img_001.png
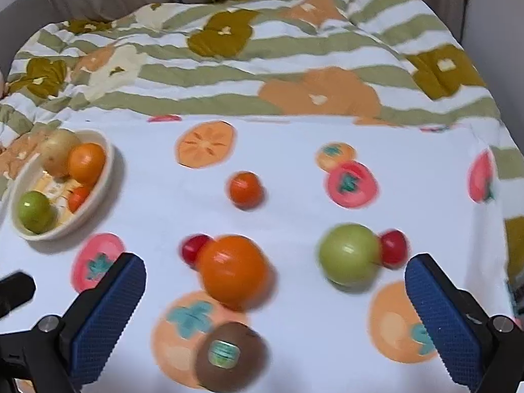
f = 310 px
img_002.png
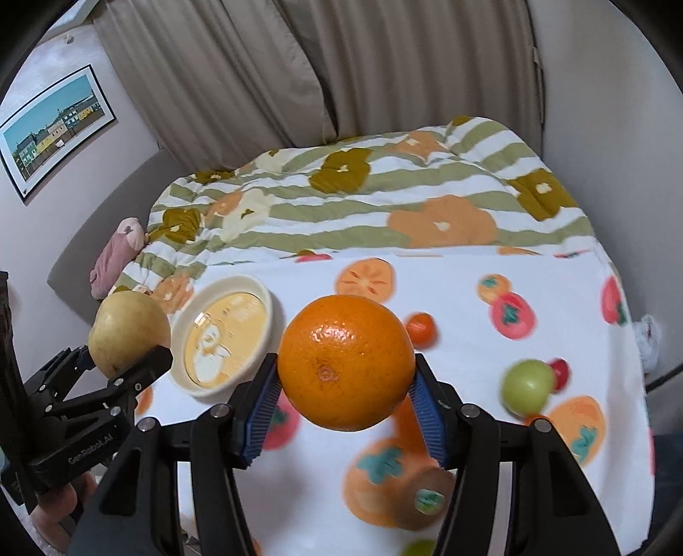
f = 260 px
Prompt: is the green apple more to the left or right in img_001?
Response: Right

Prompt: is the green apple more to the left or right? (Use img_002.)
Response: Right

